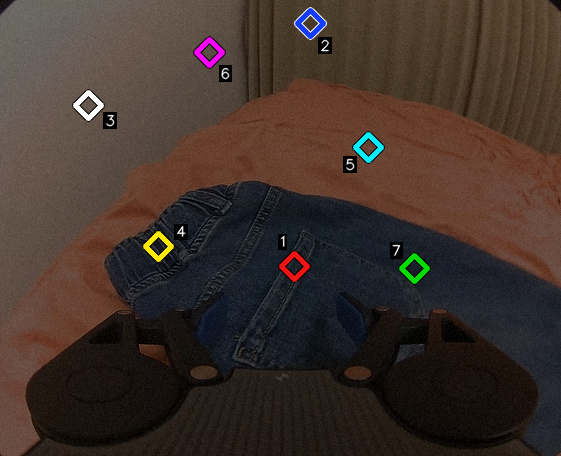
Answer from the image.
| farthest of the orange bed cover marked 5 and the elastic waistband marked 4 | the orange bed cover |
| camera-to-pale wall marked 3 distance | 517mm |
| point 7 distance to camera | 216mm |
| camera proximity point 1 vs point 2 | point 1 |
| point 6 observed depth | 935mm |
